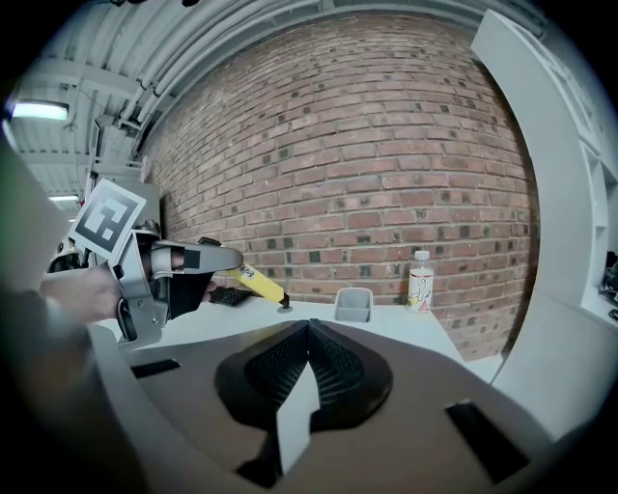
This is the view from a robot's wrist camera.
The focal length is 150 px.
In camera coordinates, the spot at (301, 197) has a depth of 50.0 cm.
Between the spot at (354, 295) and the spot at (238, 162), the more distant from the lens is the spot at (238, 162).
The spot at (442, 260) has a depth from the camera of 38.0 cm.
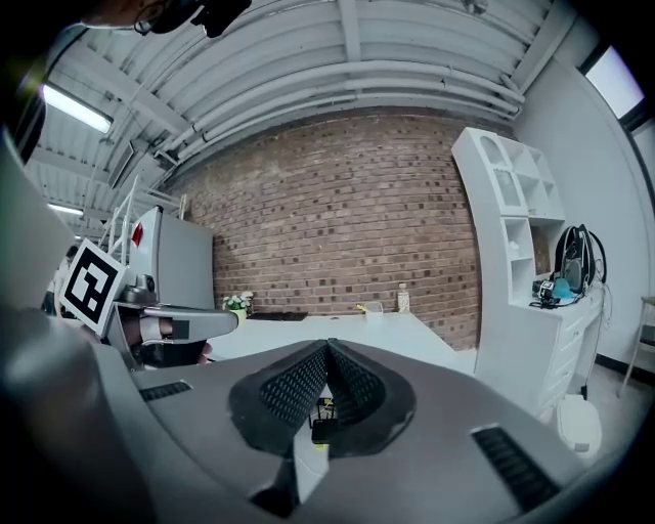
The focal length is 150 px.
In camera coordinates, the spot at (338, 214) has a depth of 103.5 cm.
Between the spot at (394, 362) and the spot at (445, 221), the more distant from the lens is the spot at (445, 221).
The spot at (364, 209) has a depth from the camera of 100.4 cm.
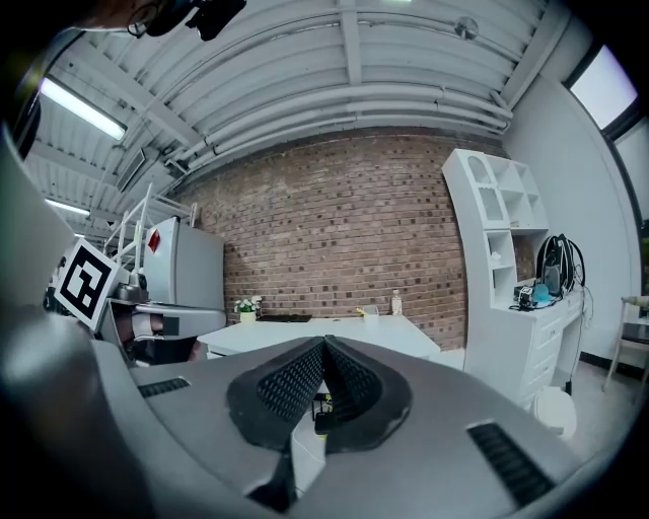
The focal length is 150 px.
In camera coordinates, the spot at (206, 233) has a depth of 111.9 cm.
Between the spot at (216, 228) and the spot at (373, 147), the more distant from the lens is the spot at (216, 228).
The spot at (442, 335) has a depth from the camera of 95.3 cm.
